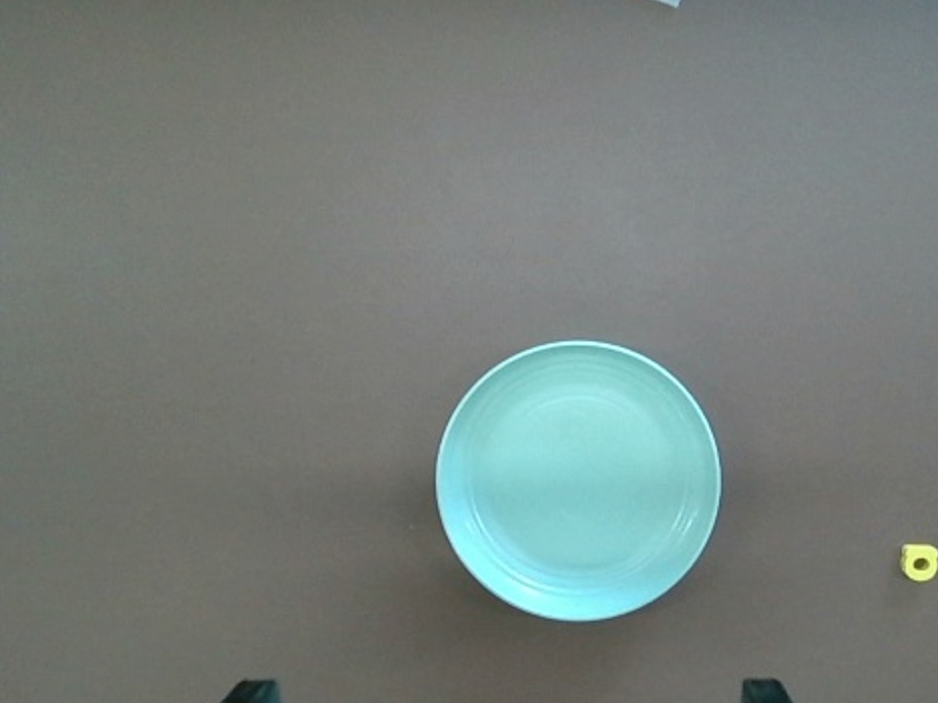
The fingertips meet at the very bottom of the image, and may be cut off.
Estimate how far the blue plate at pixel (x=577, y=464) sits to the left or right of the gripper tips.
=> 20mm to the right.
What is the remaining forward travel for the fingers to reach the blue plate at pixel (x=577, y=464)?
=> Approximately 398mm.
